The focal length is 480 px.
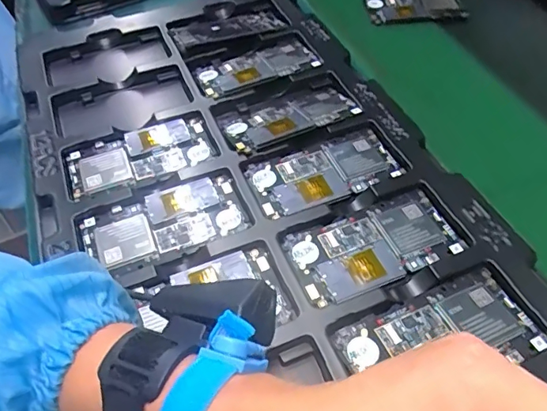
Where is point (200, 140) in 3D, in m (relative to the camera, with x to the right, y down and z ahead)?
(-0.068, -0.060, 0.441)

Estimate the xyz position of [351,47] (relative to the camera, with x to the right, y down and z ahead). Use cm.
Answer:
(9.6, -19.6, 59.0)

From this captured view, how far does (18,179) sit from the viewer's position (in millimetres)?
1089

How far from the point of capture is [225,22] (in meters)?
0.581

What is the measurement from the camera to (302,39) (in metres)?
0.545

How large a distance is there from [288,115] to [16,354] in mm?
318

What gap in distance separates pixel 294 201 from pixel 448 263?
0.421 feet

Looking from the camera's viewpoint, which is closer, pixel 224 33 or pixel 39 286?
pixel 39 286

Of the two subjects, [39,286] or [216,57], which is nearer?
[39,286]

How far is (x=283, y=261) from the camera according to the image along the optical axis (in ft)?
1.181

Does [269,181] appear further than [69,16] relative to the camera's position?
No

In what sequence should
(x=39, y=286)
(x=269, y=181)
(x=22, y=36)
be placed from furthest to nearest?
(x=22, y=36) → (x=269, y=181) → (x=39, y=286)

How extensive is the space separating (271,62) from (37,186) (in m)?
0.262

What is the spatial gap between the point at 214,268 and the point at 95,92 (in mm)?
269

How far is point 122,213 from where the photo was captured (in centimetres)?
39.4

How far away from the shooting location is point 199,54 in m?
0.521

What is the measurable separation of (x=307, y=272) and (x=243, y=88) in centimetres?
21.7

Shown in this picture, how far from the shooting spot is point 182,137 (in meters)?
0.448

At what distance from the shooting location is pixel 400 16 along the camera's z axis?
2.066 feet

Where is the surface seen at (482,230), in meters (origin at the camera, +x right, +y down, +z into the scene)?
(0.157, 0.019, 0.357)

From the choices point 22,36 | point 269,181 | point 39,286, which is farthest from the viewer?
point 22,36

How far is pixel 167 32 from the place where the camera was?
0.563 meters
